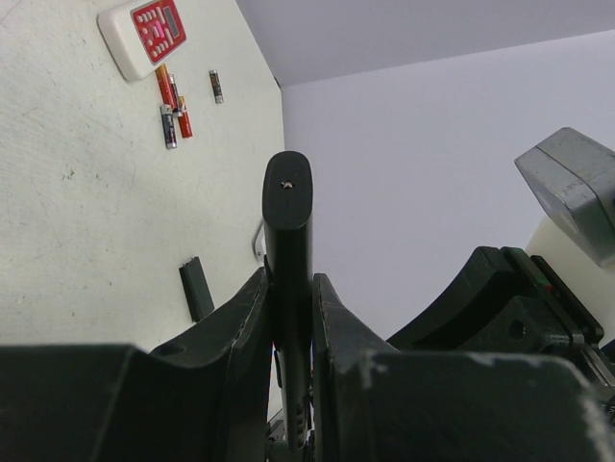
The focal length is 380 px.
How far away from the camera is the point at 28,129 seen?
8.80 inches

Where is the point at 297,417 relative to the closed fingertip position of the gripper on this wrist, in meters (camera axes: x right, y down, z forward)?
(0.001, 0.063, 0.016)

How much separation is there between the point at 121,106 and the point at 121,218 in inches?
3.77

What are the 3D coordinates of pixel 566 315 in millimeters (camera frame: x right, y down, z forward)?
(105, 32, 150)

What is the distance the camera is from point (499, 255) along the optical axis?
180mm

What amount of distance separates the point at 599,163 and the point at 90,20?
1.115ft

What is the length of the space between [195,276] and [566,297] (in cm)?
32.6

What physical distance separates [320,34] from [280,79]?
177mm

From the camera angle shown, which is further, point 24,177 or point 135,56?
point 135,56

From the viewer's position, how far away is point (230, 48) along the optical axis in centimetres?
59.8

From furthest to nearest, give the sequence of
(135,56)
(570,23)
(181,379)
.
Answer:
(570,23)
(135,56)
(181,379)

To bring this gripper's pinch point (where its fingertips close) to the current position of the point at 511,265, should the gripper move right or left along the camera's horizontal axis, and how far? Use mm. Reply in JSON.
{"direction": "right", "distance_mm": 102}

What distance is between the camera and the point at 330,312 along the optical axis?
99 millimetres

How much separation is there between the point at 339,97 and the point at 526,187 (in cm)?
47.6

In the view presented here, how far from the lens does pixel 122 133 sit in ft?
1.022

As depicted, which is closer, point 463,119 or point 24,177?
point 24,177

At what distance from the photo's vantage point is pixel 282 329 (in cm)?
12.4

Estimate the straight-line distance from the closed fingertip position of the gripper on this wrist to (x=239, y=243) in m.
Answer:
0.409

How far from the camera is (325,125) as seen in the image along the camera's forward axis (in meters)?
0.933

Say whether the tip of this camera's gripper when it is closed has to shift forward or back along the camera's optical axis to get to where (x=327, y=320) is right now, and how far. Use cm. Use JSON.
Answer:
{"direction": "back", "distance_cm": 5.7}

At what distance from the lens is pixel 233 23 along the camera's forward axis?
0.623 metres

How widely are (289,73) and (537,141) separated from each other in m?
0.589

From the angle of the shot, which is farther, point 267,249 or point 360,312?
point 360,312

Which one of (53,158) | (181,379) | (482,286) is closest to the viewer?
(181,379)

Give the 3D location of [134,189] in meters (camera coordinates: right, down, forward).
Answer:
(-0.145, -0.039, 0.318)

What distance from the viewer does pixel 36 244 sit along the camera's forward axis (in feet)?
0.726

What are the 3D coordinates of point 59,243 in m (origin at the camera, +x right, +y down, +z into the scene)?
(-0.156, 0.005, 0.237)
